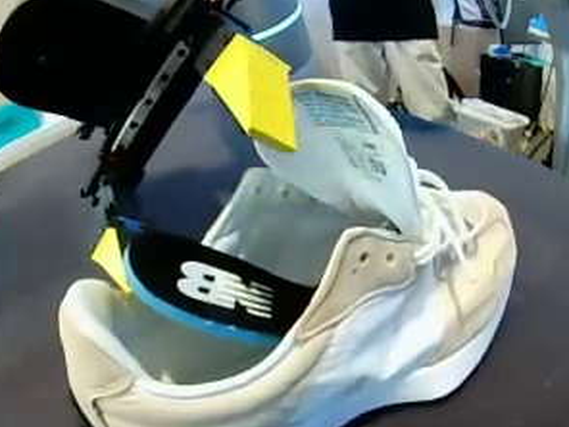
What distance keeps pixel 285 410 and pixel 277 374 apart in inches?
0.76

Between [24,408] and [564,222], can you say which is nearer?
[24,408]

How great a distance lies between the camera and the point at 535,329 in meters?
0.230

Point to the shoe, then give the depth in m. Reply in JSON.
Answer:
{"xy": [302, 327], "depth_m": 0.138}

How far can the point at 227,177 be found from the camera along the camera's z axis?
482mm

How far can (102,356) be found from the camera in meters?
0.121

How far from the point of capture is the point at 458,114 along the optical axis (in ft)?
7.345

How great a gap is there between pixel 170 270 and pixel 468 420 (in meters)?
0.173

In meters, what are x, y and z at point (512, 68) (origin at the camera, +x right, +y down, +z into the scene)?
(1.341, -0.952, 2.070)

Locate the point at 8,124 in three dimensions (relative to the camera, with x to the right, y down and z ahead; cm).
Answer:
(-107.2, -43.0, 134.0)

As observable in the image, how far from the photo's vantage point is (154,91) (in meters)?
0.186

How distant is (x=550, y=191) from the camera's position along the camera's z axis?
1.246ft

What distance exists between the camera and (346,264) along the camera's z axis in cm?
14.2

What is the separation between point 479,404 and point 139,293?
18.9cm

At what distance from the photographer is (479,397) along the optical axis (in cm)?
19.6

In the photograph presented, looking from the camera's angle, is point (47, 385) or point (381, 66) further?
point (381, 66)

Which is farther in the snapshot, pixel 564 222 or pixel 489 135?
pixel 489 135

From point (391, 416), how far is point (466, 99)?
2.554m
